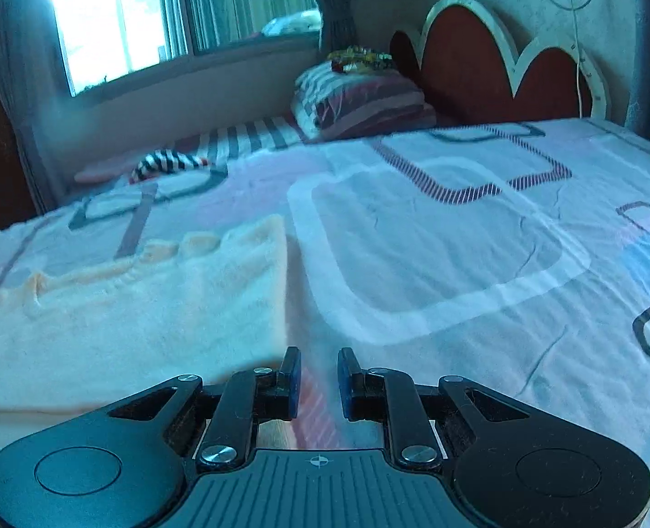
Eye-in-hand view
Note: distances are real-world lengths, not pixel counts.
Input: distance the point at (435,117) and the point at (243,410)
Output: 4.9 ft.
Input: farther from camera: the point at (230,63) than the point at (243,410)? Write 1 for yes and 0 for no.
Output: 1
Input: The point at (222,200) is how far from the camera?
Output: 1.2 ft.
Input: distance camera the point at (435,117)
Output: 4.3 ft.
